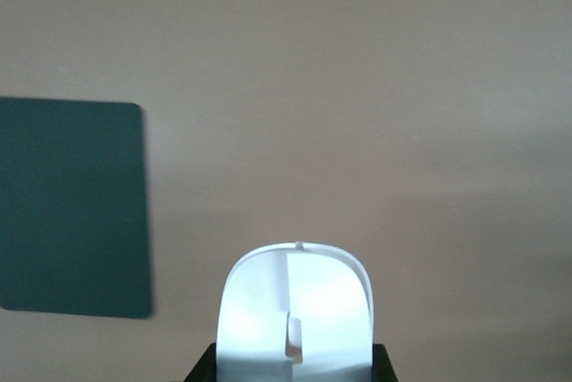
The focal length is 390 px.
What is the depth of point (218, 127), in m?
0.341
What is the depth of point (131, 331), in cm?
39.1
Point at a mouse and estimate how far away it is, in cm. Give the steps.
Location: (293, 336)
Edges: (216, 352), (371, 352)
Span in the image = 371 - 216 = 155 px
Real span ≈ 5.6 cm
Distance = focal length * real span / span in the image = 390 * 5.6 / 155 = 14.1 cm
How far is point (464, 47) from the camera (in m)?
0.319
